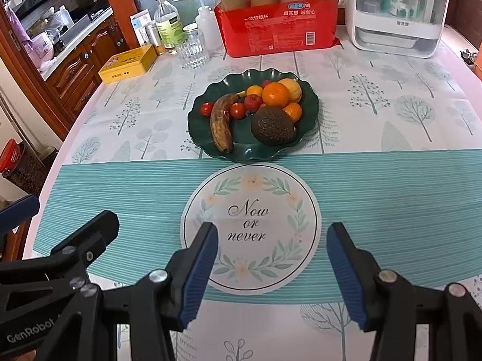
In a smallest-to-largest lineup, would putting the dark green wavy plate at (247, 150) after the avocado be a mistake?
Options: yes | no
no
Suppose a gap were cut just big enough for the avocado to drop through. Could the dark green wavy plate at (247, 150) be dropped through it?
Options: no | yes
no
